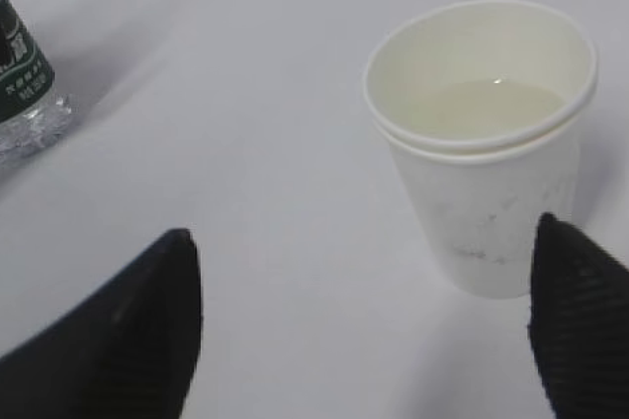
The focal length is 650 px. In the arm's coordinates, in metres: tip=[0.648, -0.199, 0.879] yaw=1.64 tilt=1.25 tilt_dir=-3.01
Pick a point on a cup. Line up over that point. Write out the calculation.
Cup: pixel (482, 149)
Going straight down, the gripper lands: below the image
Gap right in the image ≈ 0.028 m
Gap up in the image ≈ 0.057 m
Image right, in the arm's axes = (cos(yaw), sin(yaw)) = (cos(1.64), sin(1.64)) = (-0.069, 0.998)
Image up, in the arm's axes = (-sin(yaw), cos(yaw)) = (-0.998, -0.069)
Move = gap right × image right + gap up × image up = 0.028 × (-0.069, 0.998) + 0.057 × (-0.998, -0.069) = (-0.059, 0.024) m
Target = tip + move = (0.648, -0.199) + (-0.059, 0.024) = (0.589, -0.175) m
Length of the move = √((-0.059)² + 0.024²) = 0.064 m
Lined up already (within 0.02 m)? 0.064 ≥ 0.02, so no
